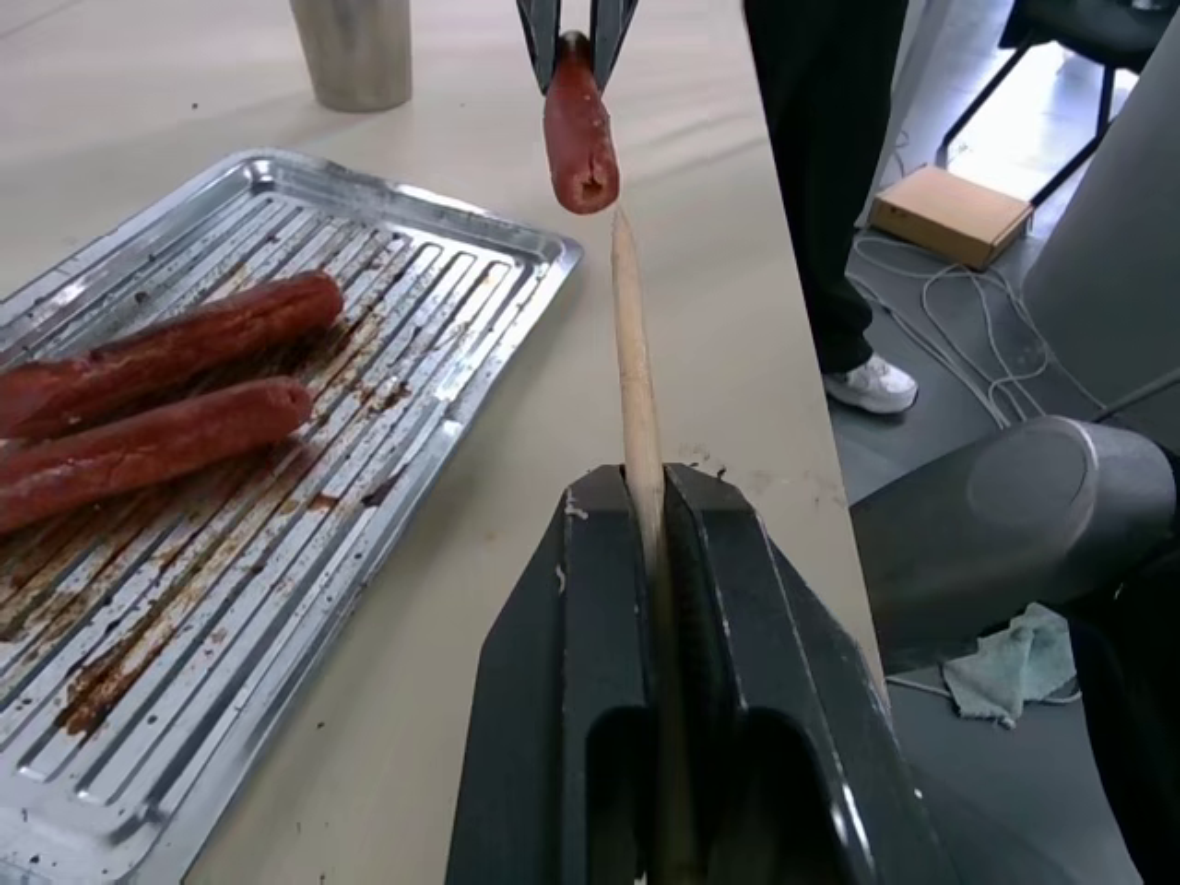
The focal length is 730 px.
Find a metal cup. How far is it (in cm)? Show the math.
Location: (354, 41)
Edges: (305, 56), (410, 56)
Apparent size = 410 - 305 = 105 px
True size: about 4.8 cm
Distance from the camera = focal length * true size / apparent size = 730 * 4.8 / 105 = 33.4 cm
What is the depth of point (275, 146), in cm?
30.7
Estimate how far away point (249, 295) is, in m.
0.20
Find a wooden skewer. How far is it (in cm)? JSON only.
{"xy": [677, 856], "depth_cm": 6.4}
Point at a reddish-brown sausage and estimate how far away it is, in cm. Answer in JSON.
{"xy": [566, 100], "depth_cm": 15.2}
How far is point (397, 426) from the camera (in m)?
0.20
